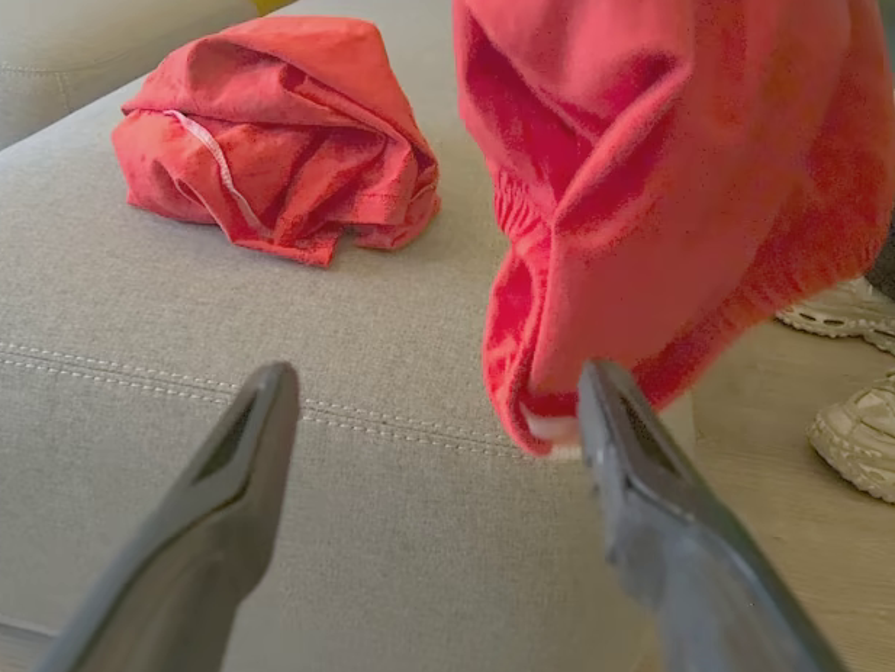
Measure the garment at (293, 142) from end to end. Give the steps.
Physical size ~ 17.3 cm
Edge pixels: (129, 189), (409, 110)
Apparent size = sqrt((409 - 129)**2 + (189 - 110)**2) = 291 px
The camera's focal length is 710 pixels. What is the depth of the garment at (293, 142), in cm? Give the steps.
Distance from the camera = focal length * physical size / apparent size = 710 * 17.3 / 291 = 42.2 cm
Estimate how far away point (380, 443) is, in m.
0.36
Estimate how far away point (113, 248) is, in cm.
41.6
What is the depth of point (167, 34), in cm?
89.5
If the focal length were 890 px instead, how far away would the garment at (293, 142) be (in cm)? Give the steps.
Distance from the camera = focal length * physical size / apparent size = 890 * 17.3 / 291 = 52.9 cm
